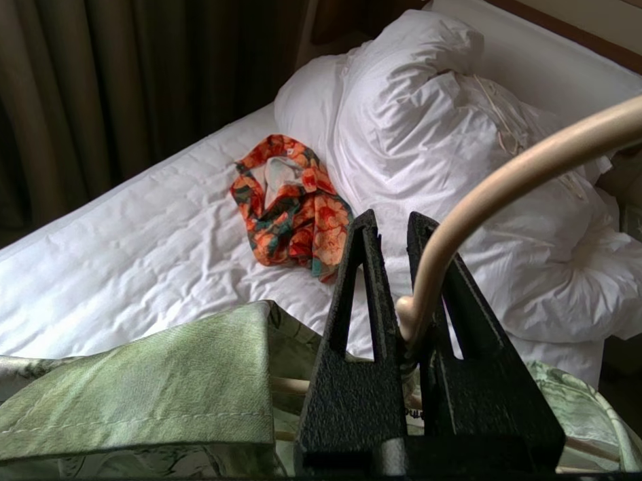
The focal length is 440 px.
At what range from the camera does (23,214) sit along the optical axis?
1678 millimetres

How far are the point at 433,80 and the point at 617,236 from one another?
64.1 centimetres

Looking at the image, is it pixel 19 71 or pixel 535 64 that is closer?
pixel 535 64

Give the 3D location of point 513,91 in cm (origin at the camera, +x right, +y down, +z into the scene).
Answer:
(55.1, -43.0, 121.0)

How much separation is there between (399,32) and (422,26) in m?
0.07

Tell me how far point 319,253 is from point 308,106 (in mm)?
457

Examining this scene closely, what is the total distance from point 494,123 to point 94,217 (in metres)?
0.89

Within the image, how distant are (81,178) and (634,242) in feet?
5.96

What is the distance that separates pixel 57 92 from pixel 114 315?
0.99m

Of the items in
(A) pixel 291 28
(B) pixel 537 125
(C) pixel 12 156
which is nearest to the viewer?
(B) pixel 537 125

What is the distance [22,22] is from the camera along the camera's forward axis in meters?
1.26

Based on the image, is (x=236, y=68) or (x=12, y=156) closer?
(x=12, y=156)

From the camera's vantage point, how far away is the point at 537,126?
107.7 cm

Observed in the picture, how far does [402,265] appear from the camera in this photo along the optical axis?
37.04 inches

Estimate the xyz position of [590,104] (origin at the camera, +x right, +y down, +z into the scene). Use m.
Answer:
(0.739, -0.376, 1.133)

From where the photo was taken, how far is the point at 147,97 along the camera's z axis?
1708 mm

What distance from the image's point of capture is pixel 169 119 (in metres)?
1.87

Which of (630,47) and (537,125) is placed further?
(630,47)

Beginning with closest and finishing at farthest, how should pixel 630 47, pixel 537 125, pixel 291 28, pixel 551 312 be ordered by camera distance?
pixel 551 312 → pixel 537 125 → pixel 630 47 → pixel 291 28

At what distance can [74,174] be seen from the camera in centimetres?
163.9

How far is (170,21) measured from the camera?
5.450 feet

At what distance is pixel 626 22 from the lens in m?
1.24

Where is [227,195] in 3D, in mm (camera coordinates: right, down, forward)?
(-229, -112, 1107)
